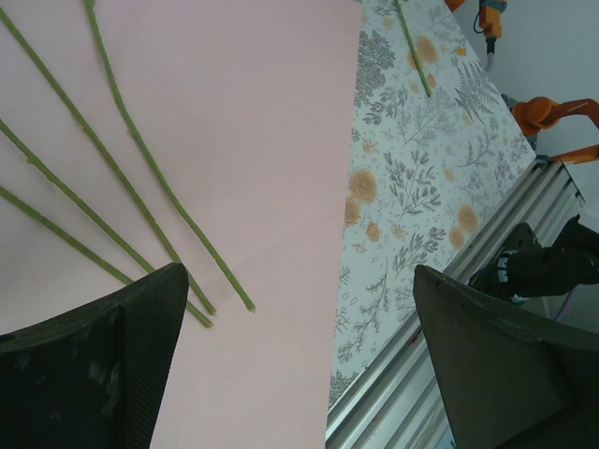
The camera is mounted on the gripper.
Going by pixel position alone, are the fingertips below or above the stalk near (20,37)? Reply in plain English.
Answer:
In the picture, the fingertips are below the stalk near (20,37).
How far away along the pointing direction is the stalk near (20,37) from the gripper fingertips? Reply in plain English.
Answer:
Along where the gripper points, the separation between its tips and the stalk near (20,37) is 0.21 m.
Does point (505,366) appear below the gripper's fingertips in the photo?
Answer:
Yes.
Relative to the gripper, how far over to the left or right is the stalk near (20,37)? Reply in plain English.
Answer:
The side-to-side move that centers the gripper on the stalk near (20,37) is 0.22 m left.
